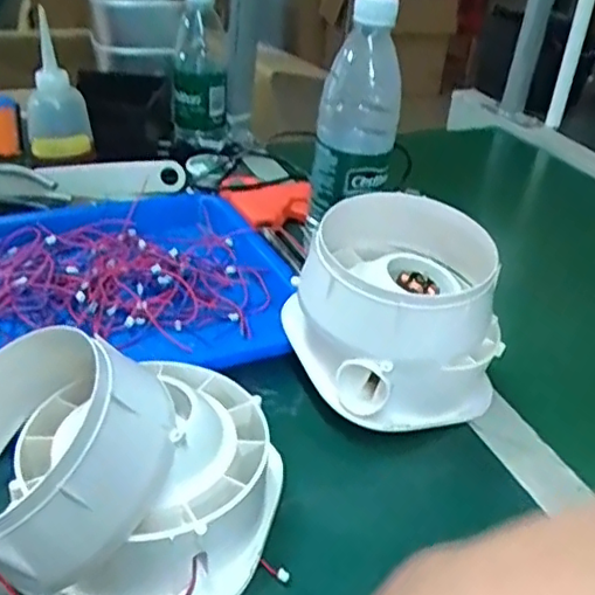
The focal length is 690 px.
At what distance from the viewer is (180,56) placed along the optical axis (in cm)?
77.4

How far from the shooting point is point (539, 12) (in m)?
0.955

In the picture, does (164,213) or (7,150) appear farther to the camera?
(7,150)

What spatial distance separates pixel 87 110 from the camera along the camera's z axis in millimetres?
689

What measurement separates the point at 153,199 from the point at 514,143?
64.3 centimetres

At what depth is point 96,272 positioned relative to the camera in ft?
1.828

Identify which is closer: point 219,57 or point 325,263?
point 325,263

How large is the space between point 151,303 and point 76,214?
155 millimetres

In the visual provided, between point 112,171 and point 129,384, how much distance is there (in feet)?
1.196

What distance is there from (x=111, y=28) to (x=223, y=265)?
395 mm

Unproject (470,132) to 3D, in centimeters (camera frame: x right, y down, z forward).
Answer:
(26.7, -25.4, 107.0)

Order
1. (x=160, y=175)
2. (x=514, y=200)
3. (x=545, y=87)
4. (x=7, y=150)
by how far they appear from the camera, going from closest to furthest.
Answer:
(x=160, y=175)
(x=7, y=150)
(x=545, y=87)
(x=514, y=200)

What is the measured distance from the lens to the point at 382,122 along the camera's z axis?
540mm

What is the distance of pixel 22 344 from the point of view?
1.184 feet

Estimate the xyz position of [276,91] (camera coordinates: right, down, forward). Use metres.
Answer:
(-0.034, -0.336, 1.132)

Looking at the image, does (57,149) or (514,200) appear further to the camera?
(514,200)

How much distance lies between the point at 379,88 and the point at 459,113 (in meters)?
0.645

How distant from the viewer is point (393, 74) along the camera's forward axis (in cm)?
52.9

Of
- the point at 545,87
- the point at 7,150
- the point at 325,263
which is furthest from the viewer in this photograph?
the point at 545,87

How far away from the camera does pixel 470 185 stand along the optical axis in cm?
112.9

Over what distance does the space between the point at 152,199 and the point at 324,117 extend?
0.650ft

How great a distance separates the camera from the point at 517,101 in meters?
1.016

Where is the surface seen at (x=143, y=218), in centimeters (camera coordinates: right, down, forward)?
(-13.9, -7.2, 62.3)
